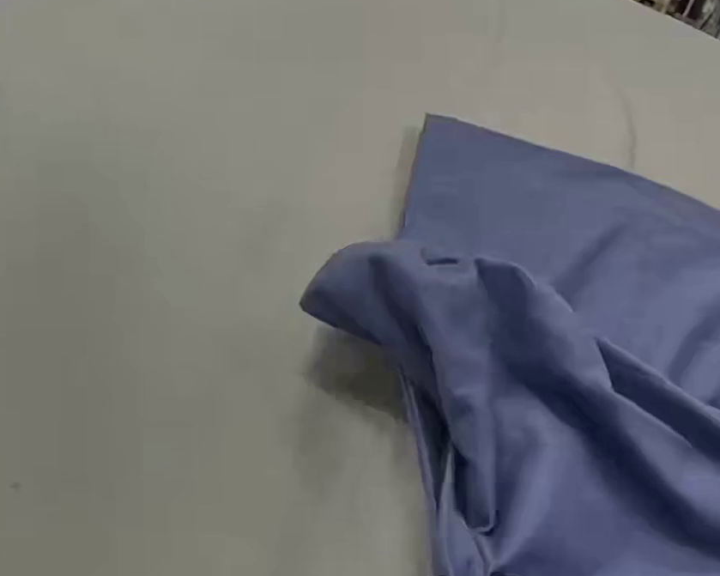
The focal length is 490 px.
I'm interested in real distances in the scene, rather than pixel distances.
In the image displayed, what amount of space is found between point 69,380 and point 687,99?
60.5 centimetres

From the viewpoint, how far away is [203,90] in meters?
0.336

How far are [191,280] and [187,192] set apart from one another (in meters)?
0.065

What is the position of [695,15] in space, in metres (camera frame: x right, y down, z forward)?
(2.332, -2.233, 2.771)

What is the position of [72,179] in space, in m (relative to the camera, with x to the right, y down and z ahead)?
(-0.174, -0.070, 0.265)

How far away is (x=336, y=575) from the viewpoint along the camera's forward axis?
14.3 cm

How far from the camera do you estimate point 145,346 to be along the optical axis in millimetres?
192

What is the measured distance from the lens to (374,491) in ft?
0.528

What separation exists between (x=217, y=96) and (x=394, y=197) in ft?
0.540

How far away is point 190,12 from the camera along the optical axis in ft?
1.525

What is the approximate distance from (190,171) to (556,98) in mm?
289

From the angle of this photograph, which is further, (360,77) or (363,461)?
(360,77)

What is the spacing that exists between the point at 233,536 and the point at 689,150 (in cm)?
43.9

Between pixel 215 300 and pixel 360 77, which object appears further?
pixel 360 77

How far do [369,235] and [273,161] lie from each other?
8.0 cm

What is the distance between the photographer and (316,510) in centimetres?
15.7

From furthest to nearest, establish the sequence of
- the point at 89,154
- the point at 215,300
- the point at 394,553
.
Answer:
the point at 89,154 > the point at 215,300 > the point at 394,553

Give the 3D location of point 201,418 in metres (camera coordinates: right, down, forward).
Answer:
(-0.061, 0.046, 0.176)

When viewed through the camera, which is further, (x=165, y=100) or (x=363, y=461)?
(x=165, y=100)

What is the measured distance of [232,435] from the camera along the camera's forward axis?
173 millimetres

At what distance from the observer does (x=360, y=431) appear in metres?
0.176

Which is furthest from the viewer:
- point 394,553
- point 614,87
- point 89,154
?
point 614,87

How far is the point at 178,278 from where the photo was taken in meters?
0.215
